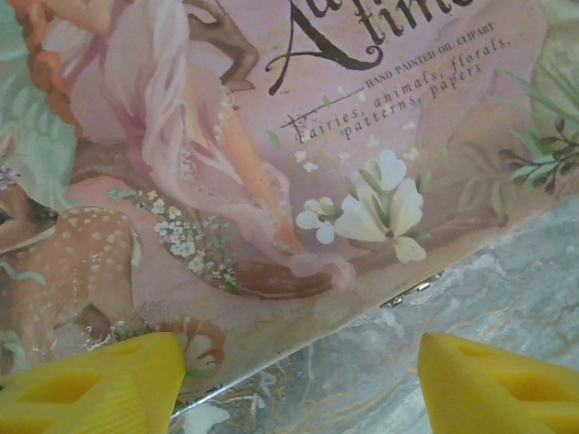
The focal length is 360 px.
In terms of distance from the camera, by what margin does the spot at (465, 268) exceed the spot at (114, 223)? Use metres. No need to be exact. Tell me briefly.
Answer: Roughly 0.10 m.
dist the spot at (63, 400) to the spot at (387, 67)? Use metres. No need to be exact. Tell me briefly.
Answer: Somewhere around 0.11 m.
Find out if the spot at (63, 400) is farther than 0.1 m from the camera
Reply YES or NO.
Answer: NO
i need the depth for the spot at (184, 288)
Use metres. No need to be exact. Tell me briefly.
Answer: I'd say 0.09 m.
What is the distance between the spot at (114, 223) and the spot at (63, 26), measured point to point? Use metres. No need to be exact. Tell me briefly.
Answer: It's about 0.05 m.
The spot at (387, 67) — depth? Use metres. No need to be exact. Tell me briefly.
Answer: Depth: 0.10 m.
Could you estimate how far the spot at (63, 26) is from the camera? Use metres. No need to be exact. Tell me briefly.
Answer: Depth: 0.09 m.
